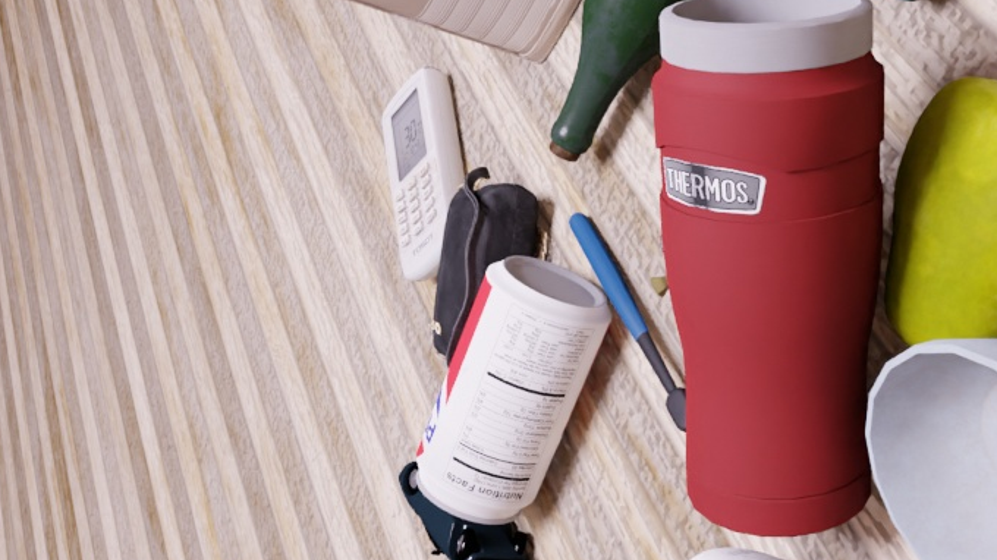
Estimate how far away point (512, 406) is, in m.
0.687
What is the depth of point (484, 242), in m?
0.758
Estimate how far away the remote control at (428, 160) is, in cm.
87.3
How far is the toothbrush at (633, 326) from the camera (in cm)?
69.1
